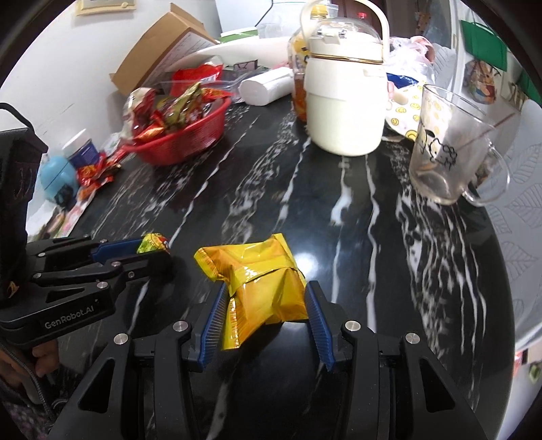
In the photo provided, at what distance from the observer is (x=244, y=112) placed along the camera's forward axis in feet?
1.19

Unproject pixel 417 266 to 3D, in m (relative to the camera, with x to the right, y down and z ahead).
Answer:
(0.122, 0.029, 0.136)

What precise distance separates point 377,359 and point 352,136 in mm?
213

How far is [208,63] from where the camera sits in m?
0.42

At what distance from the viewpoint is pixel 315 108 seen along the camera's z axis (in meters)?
0.20

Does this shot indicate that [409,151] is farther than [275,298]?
Yes

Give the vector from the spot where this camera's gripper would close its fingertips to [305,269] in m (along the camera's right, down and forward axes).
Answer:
(0.028, -0.008, 0.023)

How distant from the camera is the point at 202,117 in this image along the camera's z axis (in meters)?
0.24

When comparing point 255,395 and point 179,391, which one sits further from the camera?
point 255,395

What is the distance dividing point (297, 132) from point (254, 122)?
0.09 meters

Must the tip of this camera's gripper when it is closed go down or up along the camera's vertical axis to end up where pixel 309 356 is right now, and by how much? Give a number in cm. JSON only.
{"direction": "down", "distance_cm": 4.4}

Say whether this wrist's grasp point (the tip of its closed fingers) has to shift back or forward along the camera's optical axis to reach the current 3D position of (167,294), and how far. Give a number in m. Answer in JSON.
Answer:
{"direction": "forward", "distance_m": 0.025}

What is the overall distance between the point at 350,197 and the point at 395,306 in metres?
0.11

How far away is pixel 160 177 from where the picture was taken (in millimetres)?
263

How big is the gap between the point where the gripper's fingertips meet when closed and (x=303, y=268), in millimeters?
37

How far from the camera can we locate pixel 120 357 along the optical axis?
51 millimetres

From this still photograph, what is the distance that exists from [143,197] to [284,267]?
0.725 feet

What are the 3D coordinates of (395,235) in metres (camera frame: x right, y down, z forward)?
(0.112, 0.004, 0.157)

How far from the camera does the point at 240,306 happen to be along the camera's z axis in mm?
108

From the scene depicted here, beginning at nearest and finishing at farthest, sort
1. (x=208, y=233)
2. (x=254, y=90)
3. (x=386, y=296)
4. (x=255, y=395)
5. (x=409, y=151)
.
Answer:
(x=255, y=395) → (x=386, y=296) → (x=208, y=233) → (x=409, y=151) → (x=254, y=90)

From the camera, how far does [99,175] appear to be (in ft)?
0.90

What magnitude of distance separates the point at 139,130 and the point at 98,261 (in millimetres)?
189

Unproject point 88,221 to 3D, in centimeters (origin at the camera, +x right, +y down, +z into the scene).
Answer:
(-27.8, -1.6, 23.8)

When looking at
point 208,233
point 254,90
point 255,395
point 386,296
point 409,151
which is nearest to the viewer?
point 255,395

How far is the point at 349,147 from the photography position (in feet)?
0.69

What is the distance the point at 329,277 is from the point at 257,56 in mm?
588

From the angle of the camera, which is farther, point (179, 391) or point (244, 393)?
point (244, 393)
